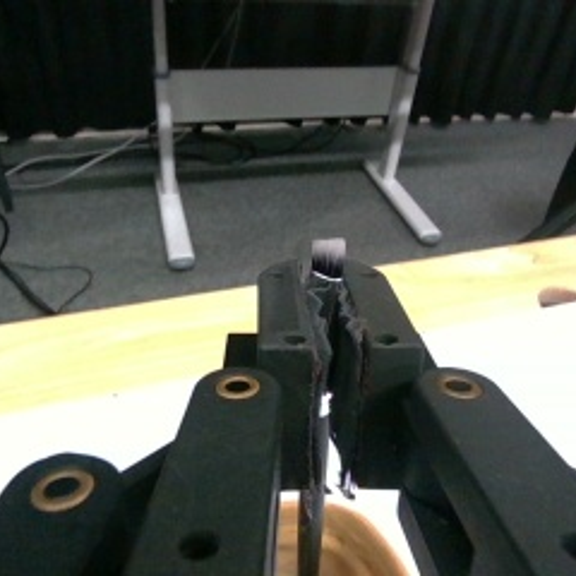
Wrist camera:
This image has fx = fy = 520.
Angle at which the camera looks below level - 39°
